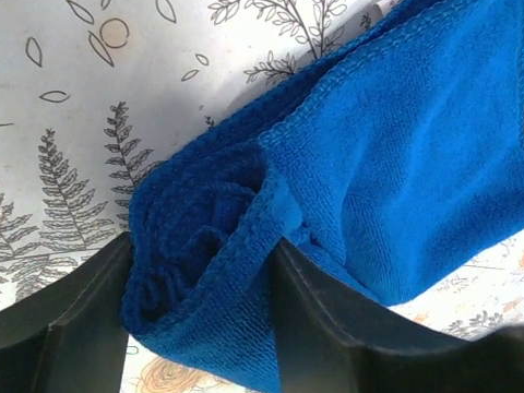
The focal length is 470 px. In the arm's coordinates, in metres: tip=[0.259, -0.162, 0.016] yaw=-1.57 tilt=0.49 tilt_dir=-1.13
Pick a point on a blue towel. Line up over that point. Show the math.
Blue towel: pixel (376, 164)
Where the gripper would land: (201, 244)
Offset right in the picture ≈ 0.069 m
Offset up in the picture ≈ 0.010 m
Picture right, in the arm's axes = (cos(yaw), sin(yaw)) = (cos(-1.57), sin(-1.57)) = (0.001, -1.000)
Picture up, in the arm's axes = (-sin(yaw), cos(yaw)) = (1.000, 0.001)
Move = offset right × picture right + offset up × picture up = 0.069 × (0.001, -1.000) + 0.010 × (1.000, 0.001) = (0.010, -0.069) m
New position = tip + move = (0.259, -0.162) + (0.010, -0.069) = (0.269, -0.231) m
Distance to move = √(0.010² + (-0.069)²) = 0.070 m
Lined up before moving (within 0.02 m)? 0.070 ≥ 0.02, so no
